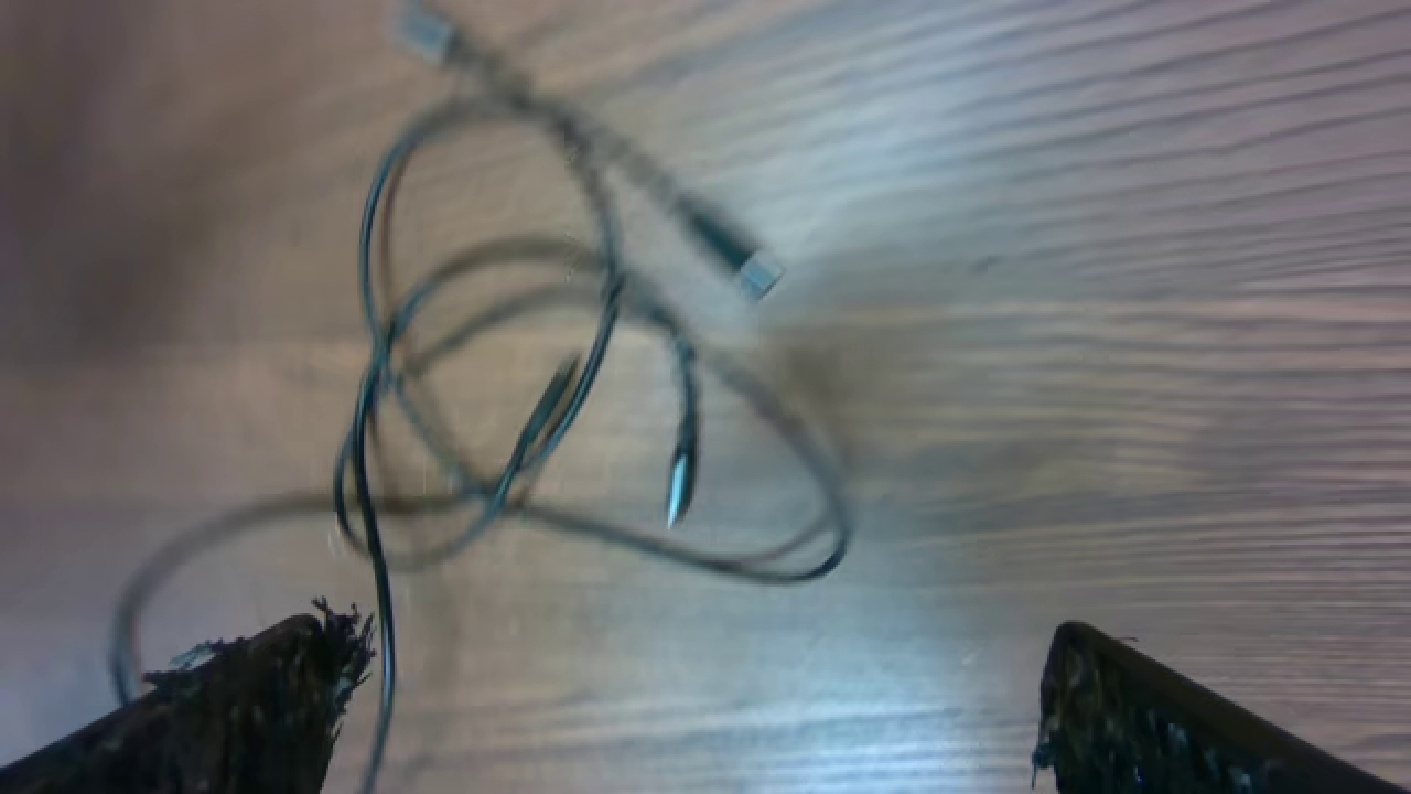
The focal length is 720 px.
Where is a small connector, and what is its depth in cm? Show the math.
Position in the image: (728, 241)
Edge pixels: (688, 199), (770, 286)
Span in pixels = sqrt((770 - 688)^2 + (286 - 199)^2) = 120 px
Physical span ≈ 4.6 cm
Depth = focal length * physical span / span in pixels = 720 * 4.6 / 120 = 27.6 cm
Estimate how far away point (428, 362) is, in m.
0.313
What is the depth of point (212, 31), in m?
0.308
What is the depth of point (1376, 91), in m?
0.227
